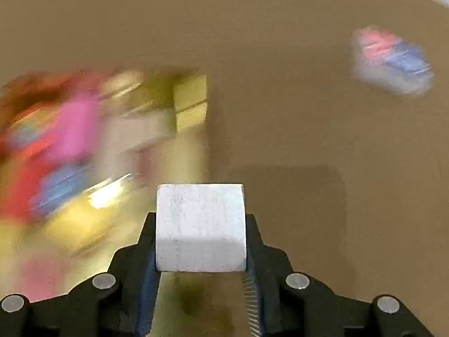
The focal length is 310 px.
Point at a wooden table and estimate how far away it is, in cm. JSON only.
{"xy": [304, 130], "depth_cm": 26.1}
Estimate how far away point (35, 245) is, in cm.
19.6
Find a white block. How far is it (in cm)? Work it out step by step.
Location: (201, 227)
Opposite edges: (155, 228), (246, 228)
Apparent span = 246 - 155 = 91 px
True span: about 3.1 cm
Depth = focal length * true span / apparent span = 310 * 3.1 / 91 = 10.6 cm
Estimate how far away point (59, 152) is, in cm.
21.8
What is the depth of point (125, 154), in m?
0.22
